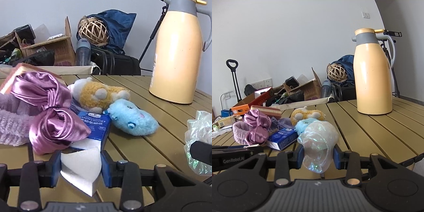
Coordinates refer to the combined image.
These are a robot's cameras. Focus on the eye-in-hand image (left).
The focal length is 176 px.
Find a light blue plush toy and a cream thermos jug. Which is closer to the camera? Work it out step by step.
Light blue plush toy: pixel (132, 120), depth ≈ 25.7 cm
Cream thermos jug: pixel (178, 48), depth ≈ 38.2 cm
Compare the depths: 25.7 < 38.2
Closer to the camera: light blue plush toy
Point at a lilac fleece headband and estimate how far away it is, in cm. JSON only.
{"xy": [1, 123], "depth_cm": 20.1}
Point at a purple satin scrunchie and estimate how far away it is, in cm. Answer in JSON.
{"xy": [47, 114], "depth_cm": 21.0}
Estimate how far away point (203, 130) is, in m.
0.15
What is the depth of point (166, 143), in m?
0.26
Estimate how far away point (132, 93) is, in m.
0.49
